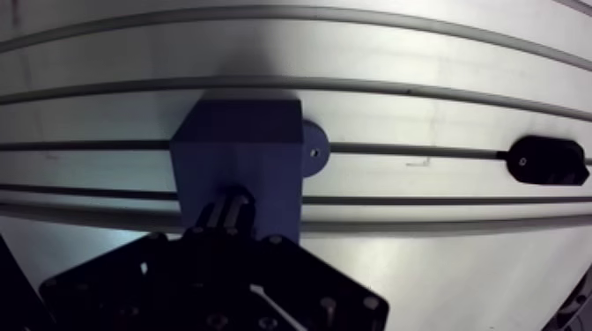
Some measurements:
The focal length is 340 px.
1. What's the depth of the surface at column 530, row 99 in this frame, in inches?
9.0
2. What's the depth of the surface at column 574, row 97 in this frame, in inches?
8.8
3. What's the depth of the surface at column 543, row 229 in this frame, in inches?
11.6
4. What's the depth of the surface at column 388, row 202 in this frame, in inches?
11.3
